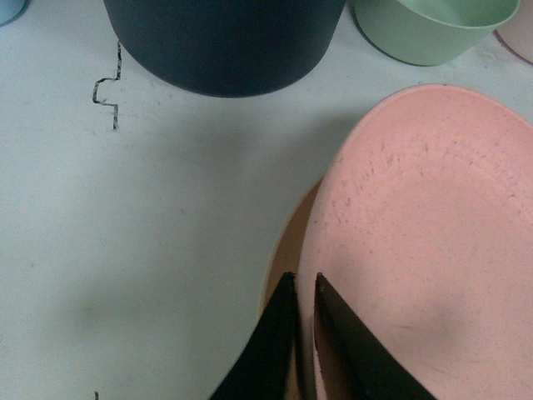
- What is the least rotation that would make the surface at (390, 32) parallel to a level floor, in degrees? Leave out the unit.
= 80
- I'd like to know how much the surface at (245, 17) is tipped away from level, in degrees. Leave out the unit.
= 85
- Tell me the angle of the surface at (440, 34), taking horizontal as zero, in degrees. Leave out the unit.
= 72
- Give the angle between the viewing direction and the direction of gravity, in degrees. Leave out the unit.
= 26
